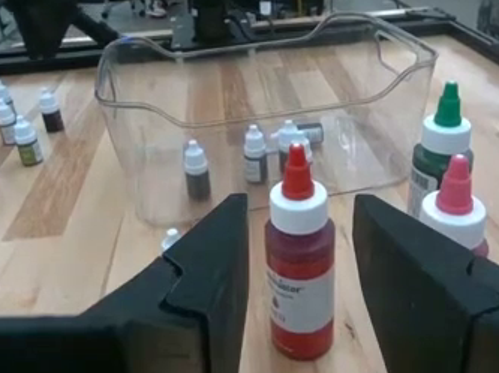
[request] If I'm looking into the lens and want the cap at (x=454, y=198) moved next to the red-capped bottle at (x=301, y=232), do I move it to my right or left?
[reply] right
[request] If you reflected this image in a mirror held along its side edge, would the reflection show the cap at (x=454, y=198) to the right or left of the red-capped bottle at (x=301, y=232)?
[reply] left
